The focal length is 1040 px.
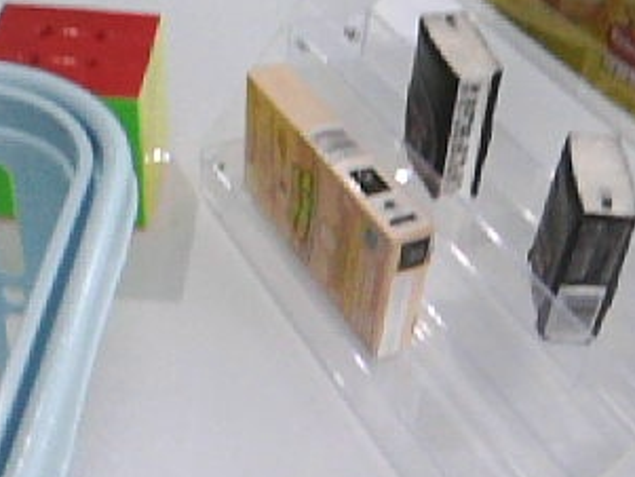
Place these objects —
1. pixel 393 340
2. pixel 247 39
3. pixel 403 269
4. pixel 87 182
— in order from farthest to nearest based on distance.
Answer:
pixel 247 39
pixel 393 340
pixel 403 269
pixel 87 182

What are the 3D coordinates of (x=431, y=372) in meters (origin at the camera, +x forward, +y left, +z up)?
(0.523, -0.058, -0.068)

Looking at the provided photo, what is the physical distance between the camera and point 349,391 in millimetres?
509

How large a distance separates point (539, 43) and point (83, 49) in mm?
235

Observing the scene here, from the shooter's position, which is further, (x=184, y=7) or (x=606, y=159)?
(x=184, y=7)

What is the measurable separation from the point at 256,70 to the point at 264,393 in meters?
0.175

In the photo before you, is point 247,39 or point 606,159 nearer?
point 606,159

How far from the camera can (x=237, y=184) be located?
1.994ft

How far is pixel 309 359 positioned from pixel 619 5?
0.721ft

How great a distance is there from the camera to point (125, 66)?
54.6 cm

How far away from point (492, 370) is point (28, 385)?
0.311 m

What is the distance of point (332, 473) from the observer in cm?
47.1

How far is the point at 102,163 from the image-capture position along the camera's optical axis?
0.337m

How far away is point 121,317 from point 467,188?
0.188m

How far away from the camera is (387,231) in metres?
0.471

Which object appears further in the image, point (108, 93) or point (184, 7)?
point (184, 7)

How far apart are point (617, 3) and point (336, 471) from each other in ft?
0.771

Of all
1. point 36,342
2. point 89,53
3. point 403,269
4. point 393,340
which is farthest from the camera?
point 89,53

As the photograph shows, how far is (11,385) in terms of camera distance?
0.860 feet

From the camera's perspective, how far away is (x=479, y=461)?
1.589ft

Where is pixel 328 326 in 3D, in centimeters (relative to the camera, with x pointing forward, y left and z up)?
(54.0, -0.6, -4.6)

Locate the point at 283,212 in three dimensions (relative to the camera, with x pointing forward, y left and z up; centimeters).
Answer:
(56.6, 1.8, 1.4)

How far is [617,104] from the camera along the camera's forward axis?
45.3 cm
